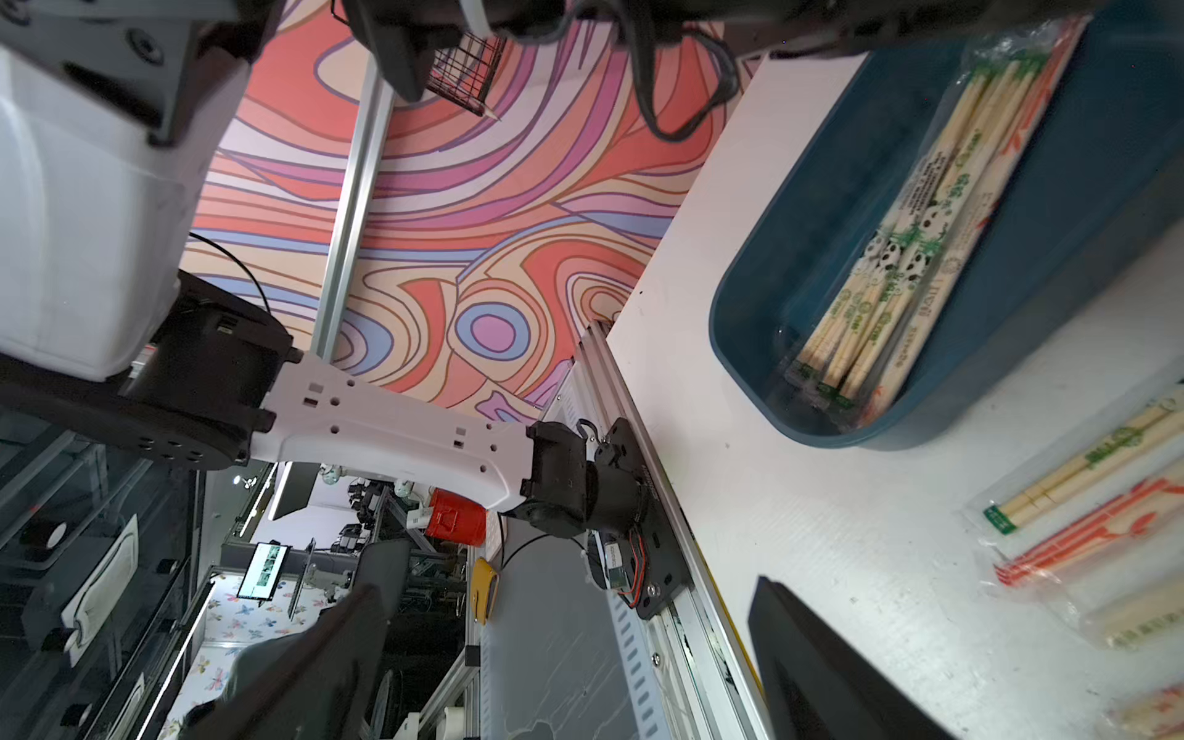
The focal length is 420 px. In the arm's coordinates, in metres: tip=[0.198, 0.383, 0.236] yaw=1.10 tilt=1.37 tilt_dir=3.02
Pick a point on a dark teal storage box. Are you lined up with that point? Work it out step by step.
Dark teal storage box: at (1058, 211)
Where the gripper would land, going straight down: (1006, 680)
Offset right in the picture ≈ 0.122 m
Offset up in the picture ≈ 0.173 m
Picture right, in the arm's axes = (cos(yaw), sin(yaw)) = (cos(1.10), sin(1.10)) = (0.454, 0.891)
Picture up, in the arm's axes = (-sin(yaw), cos(yaw)) = (-0.891, 0.454)
Move = offset right × picture right + offset up × picture up = 0.122 × (0.454, 0.891) + 0.173 × (-0.891, 0.454) = (-0.099, 0.187) m
Goal = tip + move = (0.198, 0.383) + (-0.099, 0.187) = (0.099, 0.570) m
Distance to move = √((-0.099)² + 0.187²) = 0.212 m
Lined up (within 0.02 m)? 0.212 ≥ 0.02, so no
